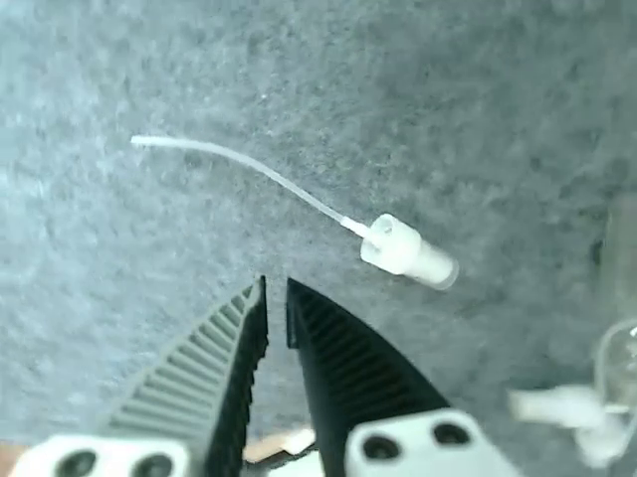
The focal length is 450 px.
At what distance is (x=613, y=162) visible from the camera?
0.187 metres

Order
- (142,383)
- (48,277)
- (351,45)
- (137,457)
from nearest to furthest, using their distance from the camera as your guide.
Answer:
(137,457)
(142,383)
(351,45)
(48,277)

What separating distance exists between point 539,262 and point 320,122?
121mm

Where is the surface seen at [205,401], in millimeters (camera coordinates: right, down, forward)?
(-21, 31, 86)

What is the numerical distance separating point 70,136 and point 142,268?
6.4 centimetres

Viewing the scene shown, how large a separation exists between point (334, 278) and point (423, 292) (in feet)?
0.143

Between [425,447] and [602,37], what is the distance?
0.168m

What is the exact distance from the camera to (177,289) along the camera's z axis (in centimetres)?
21.3

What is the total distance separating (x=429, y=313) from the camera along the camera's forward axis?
0.221 metres

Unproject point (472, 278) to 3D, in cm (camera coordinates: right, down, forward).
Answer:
(7.3, 1.7, 21.2)

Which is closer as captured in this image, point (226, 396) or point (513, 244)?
point (226, 396)

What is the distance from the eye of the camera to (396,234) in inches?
7.72

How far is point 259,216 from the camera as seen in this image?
195mm

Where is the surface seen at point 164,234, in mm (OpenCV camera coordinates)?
(-68, -3, 200)

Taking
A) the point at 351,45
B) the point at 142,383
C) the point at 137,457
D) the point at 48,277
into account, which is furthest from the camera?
the point at 48,277

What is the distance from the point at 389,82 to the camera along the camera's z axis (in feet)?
0.560

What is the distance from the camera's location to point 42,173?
186 millimetres

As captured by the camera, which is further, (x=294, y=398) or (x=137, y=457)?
(x=294, y=398)

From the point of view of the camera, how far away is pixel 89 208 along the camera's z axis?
0.194 m

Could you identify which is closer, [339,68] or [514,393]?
[339,68]

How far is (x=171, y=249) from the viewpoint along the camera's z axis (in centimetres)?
20.3

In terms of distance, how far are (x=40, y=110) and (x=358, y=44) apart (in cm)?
12.5

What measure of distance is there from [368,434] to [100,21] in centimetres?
16.5
